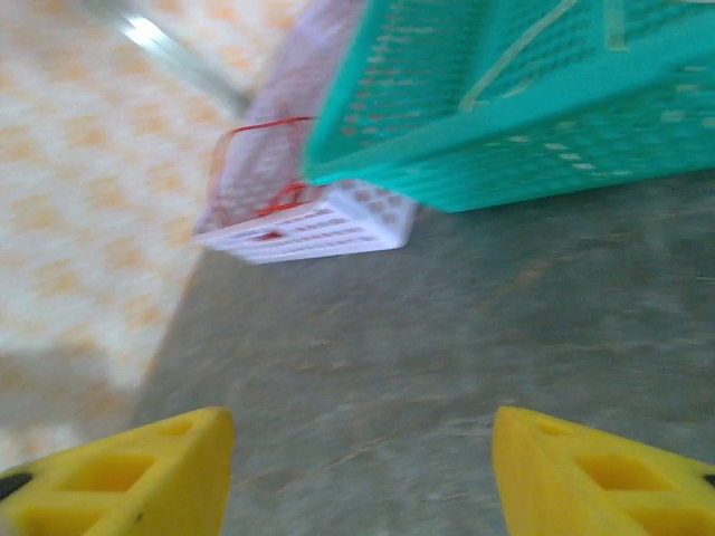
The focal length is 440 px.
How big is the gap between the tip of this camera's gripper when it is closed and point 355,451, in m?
0.201

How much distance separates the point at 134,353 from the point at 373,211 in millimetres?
545

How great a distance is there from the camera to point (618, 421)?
7.11 inches

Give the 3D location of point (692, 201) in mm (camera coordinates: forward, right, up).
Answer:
(198, 151, 29)

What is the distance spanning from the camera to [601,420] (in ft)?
0.608

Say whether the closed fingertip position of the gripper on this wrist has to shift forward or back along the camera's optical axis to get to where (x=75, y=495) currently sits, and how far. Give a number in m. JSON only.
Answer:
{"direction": "back", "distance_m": 0.034}

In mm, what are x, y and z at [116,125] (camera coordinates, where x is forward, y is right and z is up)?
(674, -382, 216)

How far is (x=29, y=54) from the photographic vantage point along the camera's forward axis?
1.994 feet

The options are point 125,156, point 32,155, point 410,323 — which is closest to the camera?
point 410,323

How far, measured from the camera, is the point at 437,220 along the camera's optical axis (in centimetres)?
31.9

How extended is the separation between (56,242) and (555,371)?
2.209 ft

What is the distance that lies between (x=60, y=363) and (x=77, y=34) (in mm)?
485

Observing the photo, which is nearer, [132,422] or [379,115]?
[379,115]

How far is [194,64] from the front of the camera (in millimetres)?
731

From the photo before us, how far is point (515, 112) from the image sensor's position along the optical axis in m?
0.153

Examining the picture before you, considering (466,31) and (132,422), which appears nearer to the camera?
(466,31)

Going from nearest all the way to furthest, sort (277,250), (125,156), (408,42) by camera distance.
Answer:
1. (408,42)
2. (277,250)
3. (125,156)

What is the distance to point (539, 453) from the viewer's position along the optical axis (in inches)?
2.79

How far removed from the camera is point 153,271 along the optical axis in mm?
699

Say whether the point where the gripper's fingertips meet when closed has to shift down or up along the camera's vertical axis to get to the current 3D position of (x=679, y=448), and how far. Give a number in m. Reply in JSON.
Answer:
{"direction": "down", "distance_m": 0.034}

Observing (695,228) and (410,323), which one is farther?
(410,323)

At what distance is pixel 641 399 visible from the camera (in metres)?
0.178

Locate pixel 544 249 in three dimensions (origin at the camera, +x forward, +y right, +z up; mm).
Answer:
(243, 102, 8)

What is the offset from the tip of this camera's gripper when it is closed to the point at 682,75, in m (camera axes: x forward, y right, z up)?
(0.031, 0.092, 0.090)

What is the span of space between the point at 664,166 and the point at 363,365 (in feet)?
0.688

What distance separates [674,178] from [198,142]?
0.719 meters

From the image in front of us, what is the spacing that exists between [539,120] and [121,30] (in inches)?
29.90
